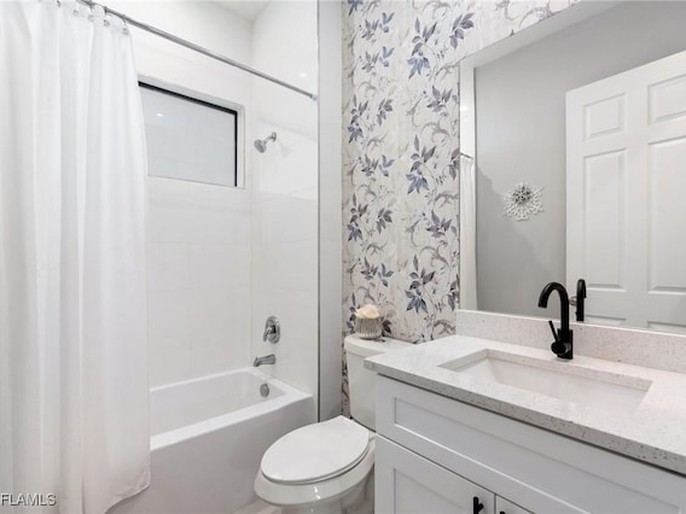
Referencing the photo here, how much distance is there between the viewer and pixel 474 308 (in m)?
1.28

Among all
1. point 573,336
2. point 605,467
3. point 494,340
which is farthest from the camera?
point 494,340

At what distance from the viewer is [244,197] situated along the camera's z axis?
92.2 inches

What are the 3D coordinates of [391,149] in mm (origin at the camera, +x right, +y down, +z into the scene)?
(222, -486, 1604)

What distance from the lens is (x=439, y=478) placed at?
0.82 meters

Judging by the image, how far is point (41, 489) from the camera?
1.15 meters

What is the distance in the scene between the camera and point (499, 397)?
0.72 m

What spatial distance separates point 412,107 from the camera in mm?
1512

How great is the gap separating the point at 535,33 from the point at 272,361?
1935 mm

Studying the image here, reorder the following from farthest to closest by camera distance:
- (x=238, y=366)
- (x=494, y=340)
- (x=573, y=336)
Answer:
(x=238, y=366), (x=494, y=340), (x=573, y=336)

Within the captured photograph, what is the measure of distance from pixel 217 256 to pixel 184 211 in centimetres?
32

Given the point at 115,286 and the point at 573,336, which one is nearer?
the point at 573,336

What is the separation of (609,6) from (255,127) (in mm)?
1870

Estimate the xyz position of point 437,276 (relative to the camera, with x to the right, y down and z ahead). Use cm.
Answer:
(38, 8, 142)

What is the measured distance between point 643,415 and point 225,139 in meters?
2.40

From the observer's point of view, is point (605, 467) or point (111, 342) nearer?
point (605, 467)

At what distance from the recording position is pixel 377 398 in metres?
0.99

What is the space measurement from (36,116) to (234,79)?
4.40 feet

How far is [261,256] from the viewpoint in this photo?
227cm

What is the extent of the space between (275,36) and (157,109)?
0.81 meters

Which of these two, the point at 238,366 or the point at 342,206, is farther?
the point at 238,366

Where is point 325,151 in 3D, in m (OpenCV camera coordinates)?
(-0.09, -0.53, 1.82)

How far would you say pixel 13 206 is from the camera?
1143 mm
